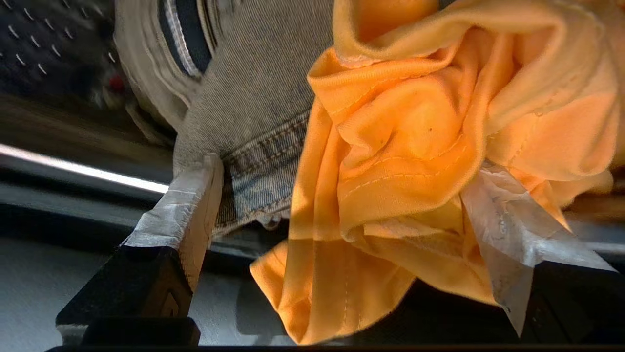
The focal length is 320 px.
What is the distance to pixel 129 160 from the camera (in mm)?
144

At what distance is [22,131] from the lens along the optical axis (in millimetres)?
138

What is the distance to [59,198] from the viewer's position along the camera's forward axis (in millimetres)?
140

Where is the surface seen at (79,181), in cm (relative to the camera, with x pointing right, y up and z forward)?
(-10.3, -0.2, 14.0)

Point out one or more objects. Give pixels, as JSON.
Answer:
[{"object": "grey-green denim garment", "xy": [254, 98]}, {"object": "orange garment", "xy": [415, 146]}]

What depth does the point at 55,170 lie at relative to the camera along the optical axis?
13.8 cm

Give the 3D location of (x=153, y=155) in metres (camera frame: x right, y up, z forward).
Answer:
(-0.073, 0.009, 0.146)

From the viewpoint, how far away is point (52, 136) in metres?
0.14

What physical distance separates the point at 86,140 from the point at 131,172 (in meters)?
0.03

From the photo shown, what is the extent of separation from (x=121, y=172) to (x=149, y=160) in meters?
0.01

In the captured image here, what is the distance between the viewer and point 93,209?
141 millimetres

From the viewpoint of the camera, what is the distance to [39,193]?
5.45 inches

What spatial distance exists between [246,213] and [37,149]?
3.82 inches

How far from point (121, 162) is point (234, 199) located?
5.9 cm

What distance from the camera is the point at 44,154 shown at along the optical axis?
13.7 centimetres
